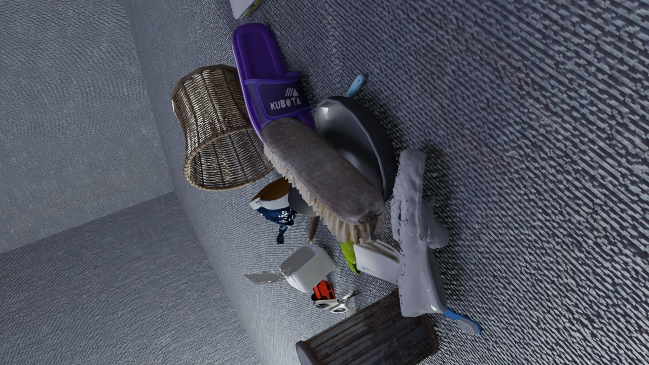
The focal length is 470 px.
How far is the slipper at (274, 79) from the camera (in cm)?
82.8
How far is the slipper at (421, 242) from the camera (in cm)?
61.2
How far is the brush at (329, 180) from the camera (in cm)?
69.0
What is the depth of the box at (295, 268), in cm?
102.7
